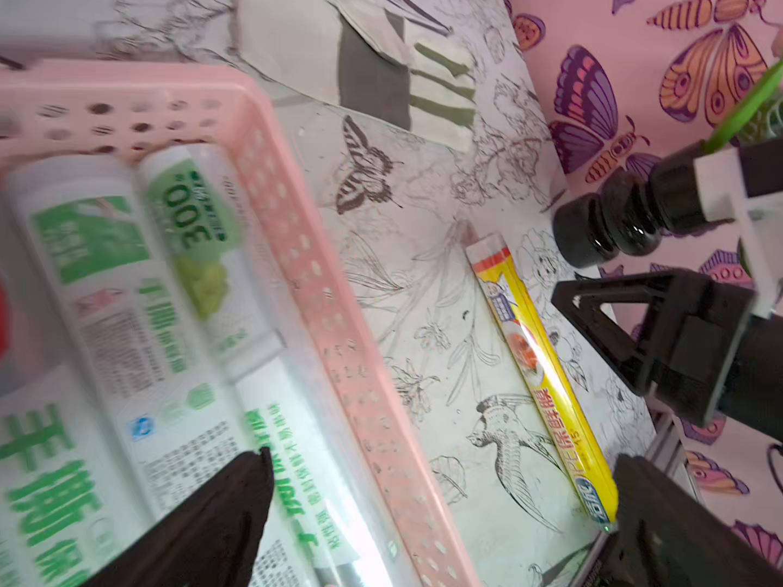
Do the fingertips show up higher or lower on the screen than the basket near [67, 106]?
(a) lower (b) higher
(a) lower
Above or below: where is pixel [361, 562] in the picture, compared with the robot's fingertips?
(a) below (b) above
(a) below
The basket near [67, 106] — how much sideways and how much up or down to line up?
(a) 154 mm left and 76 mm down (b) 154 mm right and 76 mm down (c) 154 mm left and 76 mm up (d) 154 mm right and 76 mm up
(c) 154 mm left and 76 mm up
